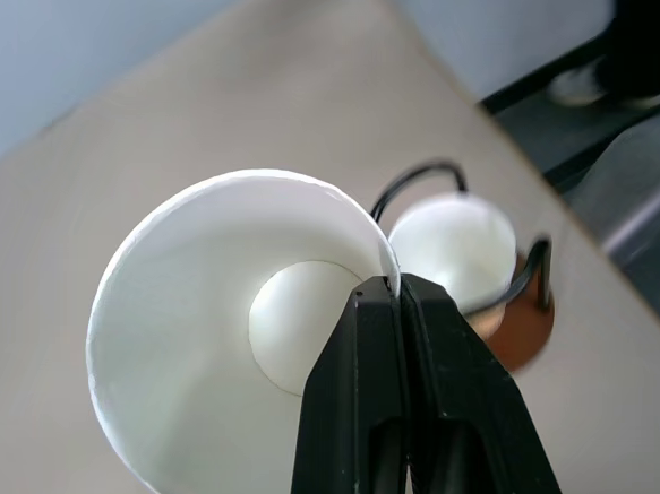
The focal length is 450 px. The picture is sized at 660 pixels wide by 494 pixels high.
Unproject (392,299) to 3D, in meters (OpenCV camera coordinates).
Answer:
(0.012, 0.010, 0.082)

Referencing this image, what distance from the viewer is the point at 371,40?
463 mm

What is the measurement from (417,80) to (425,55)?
0.031 meters

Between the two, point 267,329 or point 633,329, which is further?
point 633,329

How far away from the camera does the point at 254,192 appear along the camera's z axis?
10.1 centimetres

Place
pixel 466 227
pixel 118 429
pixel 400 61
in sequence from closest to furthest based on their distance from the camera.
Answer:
pixel 118 429
pixel 466 227
pixel 400 61

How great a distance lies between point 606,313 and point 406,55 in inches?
11.72

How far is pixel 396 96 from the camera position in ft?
1.386

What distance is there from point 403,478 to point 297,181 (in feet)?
0.195

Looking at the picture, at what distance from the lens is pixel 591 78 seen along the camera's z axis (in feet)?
3.569

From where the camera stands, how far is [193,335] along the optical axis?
126mm

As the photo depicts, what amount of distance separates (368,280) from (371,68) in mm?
404

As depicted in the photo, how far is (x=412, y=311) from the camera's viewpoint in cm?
7.5

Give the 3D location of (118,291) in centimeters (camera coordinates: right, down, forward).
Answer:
(-4.5, 0.9, 9.5)

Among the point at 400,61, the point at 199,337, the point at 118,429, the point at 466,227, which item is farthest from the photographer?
the point at 400,61

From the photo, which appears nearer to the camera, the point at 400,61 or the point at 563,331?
the point at 563,331

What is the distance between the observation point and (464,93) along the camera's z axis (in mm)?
396

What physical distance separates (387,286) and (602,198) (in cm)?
46.5

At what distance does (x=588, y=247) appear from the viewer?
0.305 meters

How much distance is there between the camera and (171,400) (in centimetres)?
10.8

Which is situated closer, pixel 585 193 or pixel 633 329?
pixel 633 329

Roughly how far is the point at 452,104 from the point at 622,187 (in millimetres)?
196

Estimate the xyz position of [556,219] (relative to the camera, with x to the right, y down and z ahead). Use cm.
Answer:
(16.6, -2.0, 32.1)
